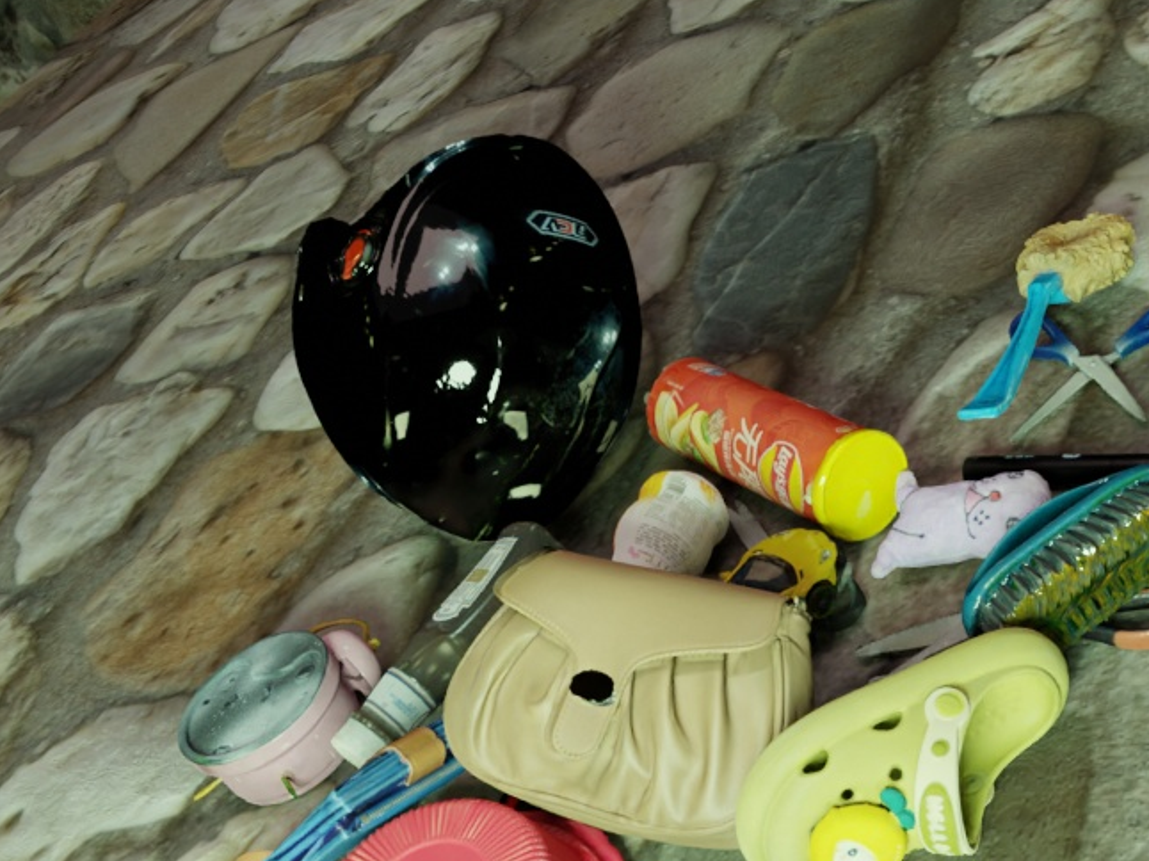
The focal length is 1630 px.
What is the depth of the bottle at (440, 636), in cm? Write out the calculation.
Edges: (540, 525), (353, 766)
True size across the view: about 20.2 cm
Size in the image = sqrt((540 - 353)^2 + (766 - 525)^2) = 305 px
Depth = focal length * true size / size in the image = 1630 * 20.2 / 305 = 108.0 cm
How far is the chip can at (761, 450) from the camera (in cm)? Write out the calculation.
Edges: (653, 382), (898, 504)
True size across the view: about 18.2 cm
Size in the image = sqrt((898 - 653)^2 + (504 - 382)^2) = 274 px
Depth = focal length * true size / size in the image = 1630 * 18.2 / 274 = 108.3 cm
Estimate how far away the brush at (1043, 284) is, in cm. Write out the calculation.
Edges: (1130, 223), (958, 416)
True size across the view: about 16.6 cm
Size in the image = sqrt((1130 - 958)^2 + (416 - 223)^2) = 259 px
Depth = focal length * true size / size in the image = 1630 * 16.6 / 259 = 104.5 cm
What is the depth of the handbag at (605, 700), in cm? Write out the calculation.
Edges: (474, 640), (807, 712)
True size across the view: about 18.5 cm
Size in the image = sqrt((807 - 474)^2 + (712 - 640)^2) = 341 px
Depth = focal length * true size / size in the image = 1630 * 18.5 / 341 = 88.4 cm
